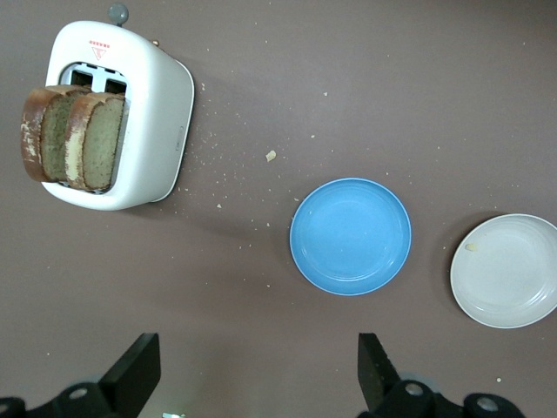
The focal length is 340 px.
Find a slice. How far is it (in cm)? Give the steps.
Pixel: (96, 113)
Edge pixels: (83, 189), (99, 93)
Size in the image = sqrt((99 - 83)^2 + (189 - 93)^2) = 97 px
True size: about 10.4 cm
Depth = focal length * true size / size in the image = 340 * 10.4 / 97 = 36.5 cm
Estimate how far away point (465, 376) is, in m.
0.61
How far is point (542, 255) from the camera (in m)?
0.55
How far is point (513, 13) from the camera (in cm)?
50.8
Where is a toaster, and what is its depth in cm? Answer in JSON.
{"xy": [105, 57], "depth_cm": 38.7}
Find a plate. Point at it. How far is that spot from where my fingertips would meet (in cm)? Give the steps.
Where the fingertips would meet: at (260, 340), depth: about 16.4 cm
Plate: at (351, 235), depth: about 57.0 cm
Forward = object depth - fingertip depth = 57.0 - 16.4 = 40.6 cm
Right of the fingertips: about 12.8 cm
Down from the fingertips: about -2.4 cm
Distance = sqrt(forward^2 + right^2 + down^2) = sqrt(40.6^2 + 12.8^2 + (-2.4)^2) = 42.6 cm
